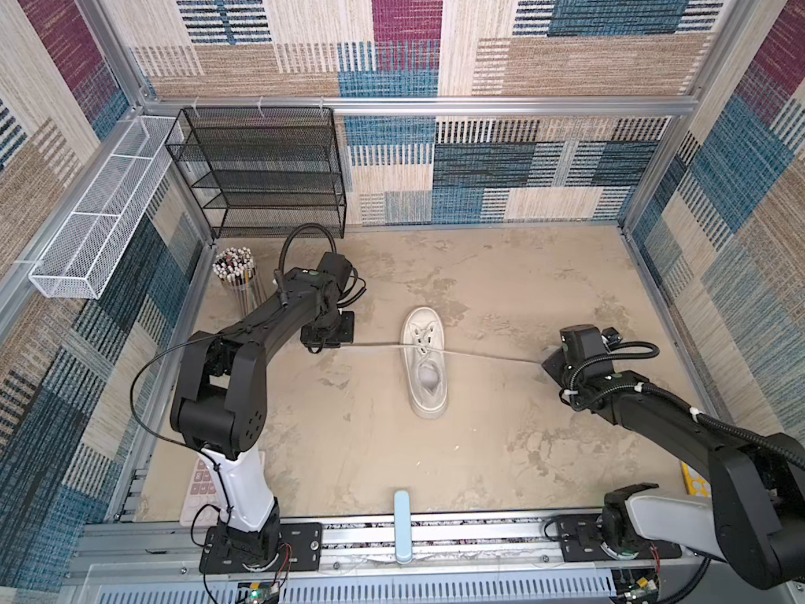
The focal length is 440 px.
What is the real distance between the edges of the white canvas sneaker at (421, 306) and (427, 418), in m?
0.245
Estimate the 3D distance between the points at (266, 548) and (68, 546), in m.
0.369
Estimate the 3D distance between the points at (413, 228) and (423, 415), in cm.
56.2
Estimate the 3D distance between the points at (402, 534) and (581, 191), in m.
0.935
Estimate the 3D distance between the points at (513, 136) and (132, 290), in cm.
92.1
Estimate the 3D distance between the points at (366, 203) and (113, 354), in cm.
67.7
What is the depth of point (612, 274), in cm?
112.6
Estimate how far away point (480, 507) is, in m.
0.792
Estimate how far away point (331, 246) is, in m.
0.884
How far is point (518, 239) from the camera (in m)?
1.205
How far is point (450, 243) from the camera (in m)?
1.192
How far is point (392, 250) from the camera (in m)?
1.183
